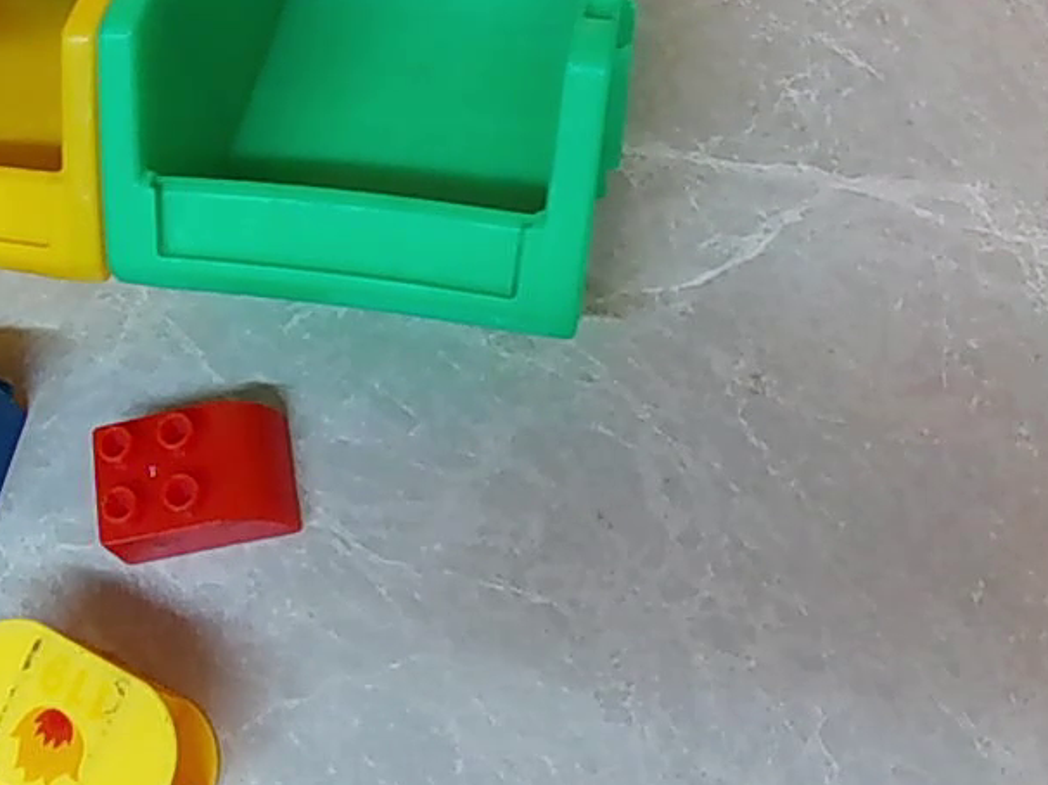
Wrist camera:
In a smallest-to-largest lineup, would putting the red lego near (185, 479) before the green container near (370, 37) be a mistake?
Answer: No.
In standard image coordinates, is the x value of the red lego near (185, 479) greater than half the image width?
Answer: No.
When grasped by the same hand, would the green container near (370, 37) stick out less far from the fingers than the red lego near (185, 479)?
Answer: No.
